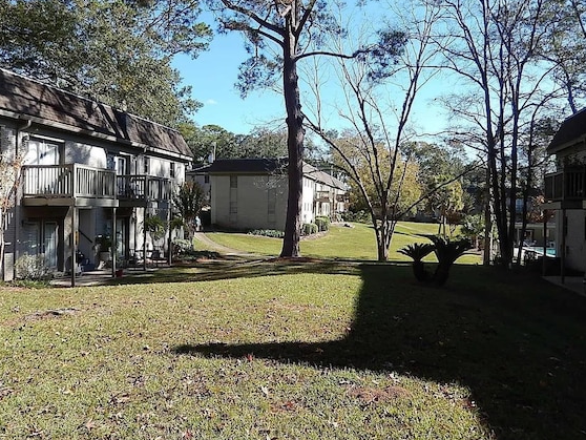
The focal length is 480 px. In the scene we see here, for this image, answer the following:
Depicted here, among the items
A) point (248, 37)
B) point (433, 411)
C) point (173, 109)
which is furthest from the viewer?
point (173, 109)

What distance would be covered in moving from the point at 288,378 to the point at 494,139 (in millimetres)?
20922

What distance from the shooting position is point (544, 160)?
2590cm

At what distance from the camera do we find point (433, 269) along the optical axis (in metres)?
17.5

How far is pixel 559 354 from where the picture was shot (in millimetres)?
7600

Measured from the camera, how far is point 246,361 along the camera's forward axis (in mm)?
6145

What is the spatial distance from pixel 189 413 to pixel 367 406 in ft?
5.89

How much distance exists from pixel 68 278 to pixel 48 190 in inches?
114

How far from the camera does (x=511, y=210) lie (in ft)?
75.4

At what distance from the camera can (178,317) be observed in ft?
27.6

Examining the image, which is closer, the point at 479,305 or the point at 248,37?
the point at 479,305

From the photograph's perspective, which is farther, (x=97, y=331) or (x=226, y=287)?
(x=226, y=287)

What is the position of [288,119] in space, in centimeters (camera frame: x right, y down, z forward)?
(-21, -441, 2078)

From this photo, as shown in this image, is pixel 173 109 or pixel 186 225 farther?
pixel 173 109

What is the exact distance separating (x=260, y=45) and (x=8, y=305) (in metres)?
17.4

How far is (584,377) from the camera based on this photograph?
6.52 m

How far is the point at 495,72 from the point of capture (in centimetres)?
2301

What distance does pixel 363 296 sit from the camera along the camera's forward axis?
1103 centimetres

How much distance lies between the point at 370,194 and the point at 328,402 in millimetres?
47101

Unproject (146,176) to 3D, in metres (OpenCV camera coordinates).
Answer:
(-6.00, -1.76, 19.39)

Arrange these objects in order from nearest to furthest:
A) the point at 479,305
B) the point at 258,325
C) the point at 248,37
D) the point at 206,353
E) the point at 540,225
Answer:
1. the point at 206,353
2. the point at 258,325
3. the point at 479,305
4. the point at 248,37
5. the point at 540,225

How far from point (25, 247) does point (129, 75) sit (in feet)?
33.9

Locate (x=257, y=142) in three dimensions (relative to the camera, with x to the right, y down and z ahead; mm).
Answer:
(-4658, -10276, 62759)
